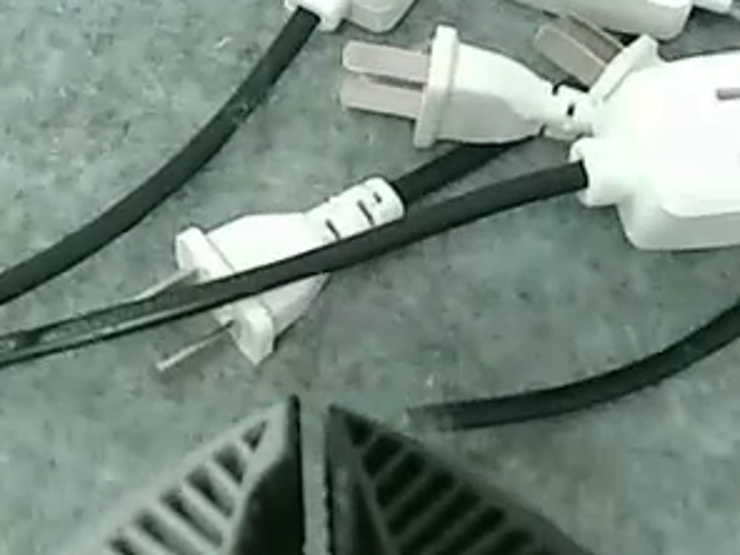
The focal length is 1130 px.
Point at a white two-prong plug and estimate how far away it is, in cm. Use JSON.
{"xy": [458, 93], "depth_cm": 20.4}
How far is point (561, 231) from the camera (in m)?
0.215
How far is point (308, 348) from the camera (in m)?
0.196
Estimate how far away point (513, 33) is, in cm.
24.0
